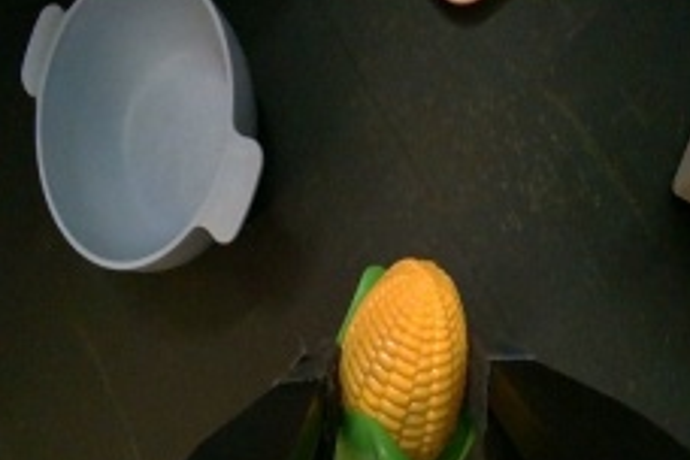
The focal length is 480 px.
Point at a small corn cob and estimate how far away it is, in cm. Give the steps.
Location: (404, 361)
Opposite edges: (340, 364), (464, 364)
Size in the image = 464 - 340 = 124 px
Real size ≈ 3.3 cm
Depth = focal length · real size / size in the image = 480 · 3.3 / 124 = 12.8 cm
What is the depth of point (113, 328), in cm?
33.7
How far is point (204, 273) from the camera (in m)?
0.318
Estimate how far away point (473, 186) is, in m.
0.270
